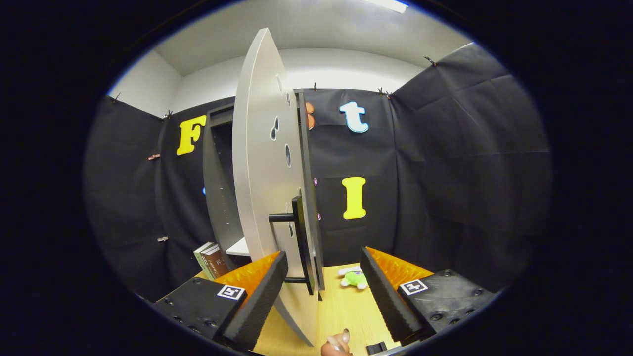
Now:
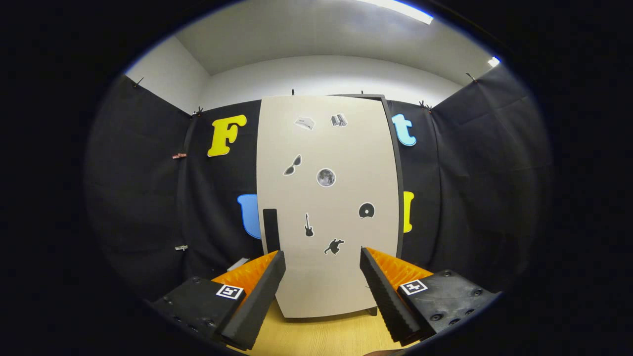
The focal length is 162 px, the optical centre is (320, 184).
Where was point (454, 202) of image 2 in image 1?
[411, 189]
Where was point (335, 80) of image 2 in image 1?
[290, 73]
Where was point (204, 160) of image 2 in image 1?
[174, 158]
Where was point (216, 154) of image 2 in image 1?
[183, 152]
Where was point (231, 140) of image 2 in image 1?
[195, 139]
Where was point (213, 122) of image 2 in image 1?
[181, 124]
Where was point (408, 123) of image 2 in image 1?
[361, 110]
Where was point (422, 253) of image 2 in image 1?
[383, 241]
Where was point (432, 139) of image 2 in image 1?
[389, 125]
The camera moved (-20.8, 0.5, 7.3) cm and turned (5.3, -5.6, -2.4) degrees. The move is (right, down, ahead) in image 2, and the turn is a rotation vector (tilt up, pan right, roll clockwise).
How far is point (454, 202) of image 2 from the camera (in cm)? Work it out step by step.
In image 1: (411, 189)
Lens distortion: too large to triangulate
Depth ≈ 79.8 cm
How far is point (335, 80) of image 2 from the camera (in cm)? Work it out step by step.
In image 1: (290, 73)
Lens distortion: too large to triangulate
Depth ≈ 98.7 cm
